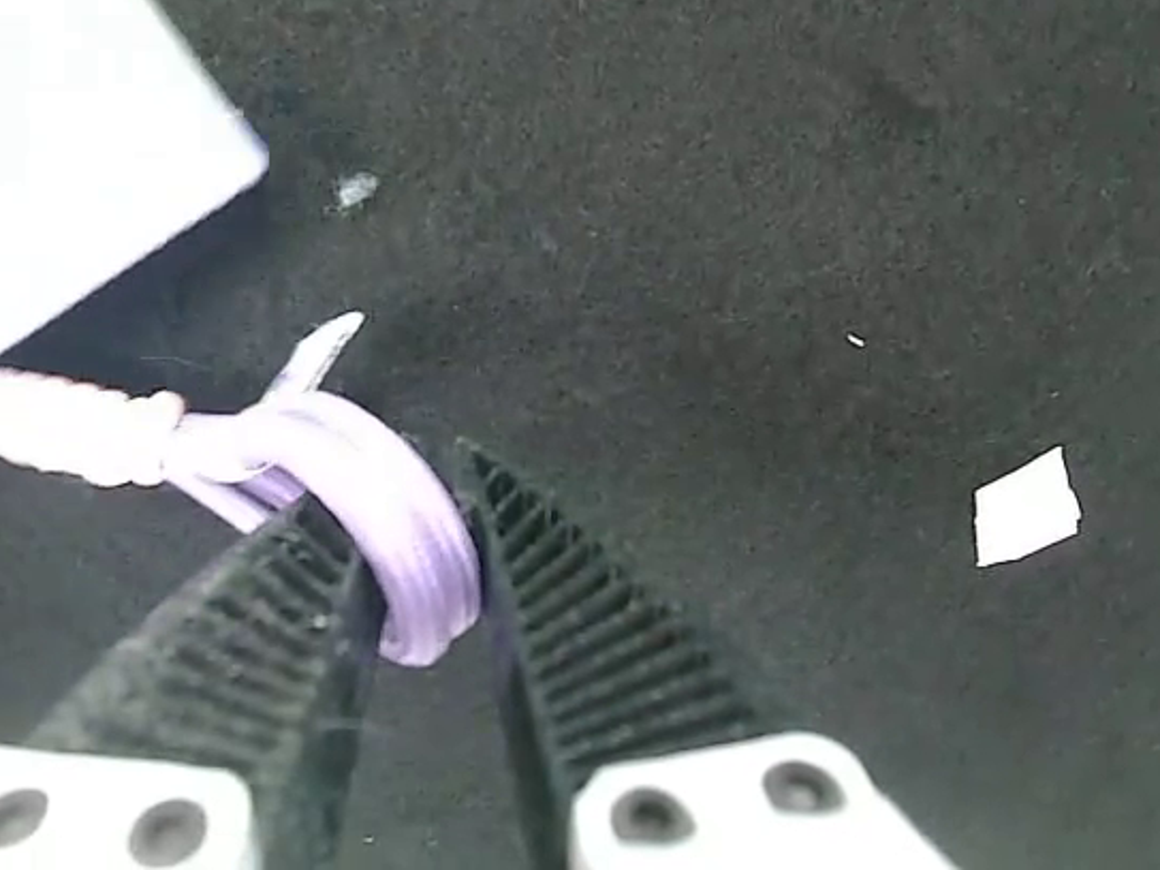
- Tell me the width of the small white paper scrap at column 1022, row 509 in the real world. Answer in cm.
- Roughly 2.4 centimeters.
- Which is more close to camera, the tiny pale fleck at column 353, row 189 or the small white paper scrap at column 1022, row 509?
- The tiny pale fleck.
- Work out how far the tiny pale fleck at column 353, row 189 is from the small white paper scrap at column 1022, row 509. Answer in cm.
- Roughly 16.2 centimeters.
